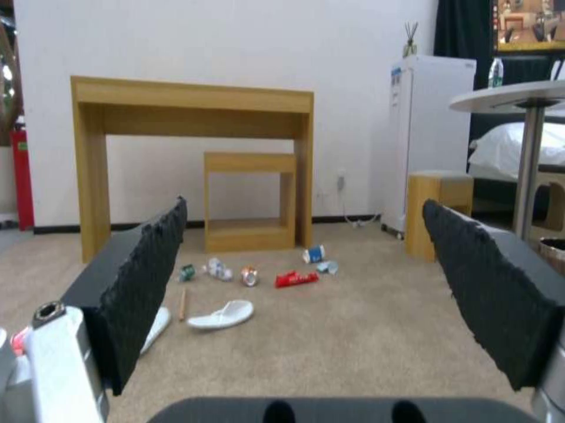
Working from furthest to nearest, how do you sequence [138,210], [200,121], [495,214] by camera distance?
[495,214] > [138,210] > [200,121]

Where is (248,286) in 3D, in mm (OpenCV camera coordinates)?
(-166, 268, 1353)

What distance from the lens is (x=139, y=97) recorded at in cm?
155.3

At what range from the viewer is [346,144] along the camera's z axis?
8.289ft

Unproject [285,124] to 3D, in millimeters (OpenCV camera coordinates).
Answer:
(19, -477, 2039)

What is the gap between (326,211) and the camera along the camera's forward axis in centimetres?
254.8

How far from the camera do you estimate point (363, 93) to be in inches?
98.99

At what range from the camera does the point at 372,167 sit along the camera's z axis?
2.603m

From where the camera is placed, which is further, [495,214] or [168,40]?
[495,214]

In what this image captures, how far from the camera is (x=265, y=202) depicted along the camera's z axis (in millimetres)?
2385

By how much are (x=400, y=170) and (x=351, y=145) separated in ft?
1.822

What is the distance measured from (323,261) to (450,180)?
33.87 inches

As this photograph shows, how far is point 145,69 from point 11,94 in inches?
43.28

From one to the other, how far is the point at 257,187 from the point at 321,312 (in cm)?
134.6

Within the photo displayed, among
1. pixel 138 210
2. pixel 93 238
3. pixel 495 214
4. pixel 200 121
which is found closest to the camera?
pixel 93 238

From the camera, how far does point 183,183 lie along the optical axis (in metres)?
2.238

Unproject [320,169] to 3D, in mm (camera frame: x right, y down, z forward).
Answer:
(337, -286, 2496)

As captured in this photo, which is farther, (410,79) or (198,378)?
(410,79)

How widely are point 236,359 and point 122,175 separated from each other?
5.707 feet

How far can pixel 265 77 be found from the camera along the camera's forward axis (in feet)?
7.559

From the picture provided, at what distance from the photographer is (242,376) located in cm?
82.1

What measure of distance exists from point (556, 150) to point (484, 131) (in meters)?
0.731

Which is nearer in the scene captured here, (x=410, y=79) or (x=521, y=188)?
(x=521, y=188)
